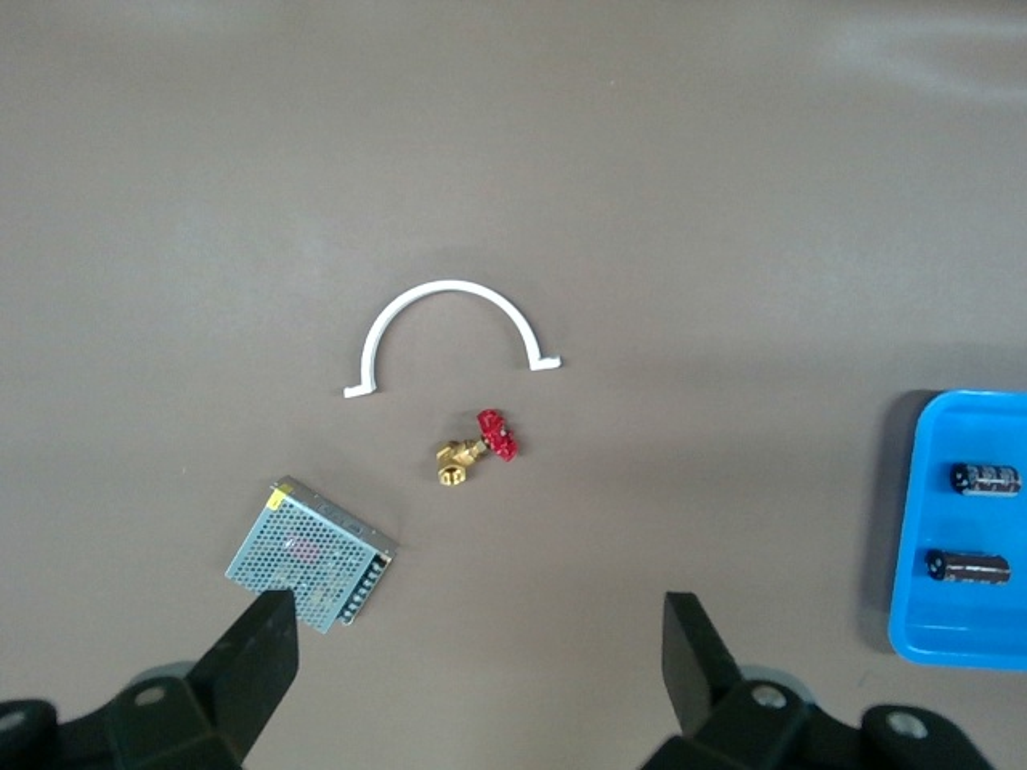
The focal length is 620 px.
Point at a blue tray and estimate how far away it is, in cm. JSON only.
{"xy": [947, 624], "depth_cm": 61.2}
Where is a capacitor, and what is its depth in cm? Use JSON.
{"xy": [957, 568], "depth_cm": 57.8}
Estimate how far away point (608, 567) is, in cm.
61.0
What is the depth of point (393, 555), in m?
0.610
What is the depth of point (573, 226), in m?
0.573
